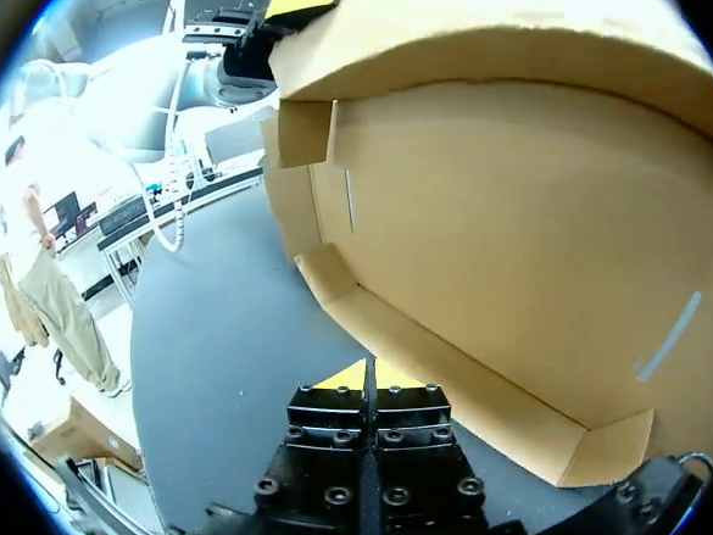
Operator: From where this photo was taken, how far away is point 201,295 (m)? Tell me briefly.
Robot: It's roughly 0.218 metres from the lens.
Operator: How far back from the lens is point 383,68 (m)? Tell me briefly.
Robot: 0.070 metres, roughly.
Operator: What's the distance to point 462,183 from the camera position (m)? Tell me briefly.
Robot: The camera is 0.093 metres from point 462,183.
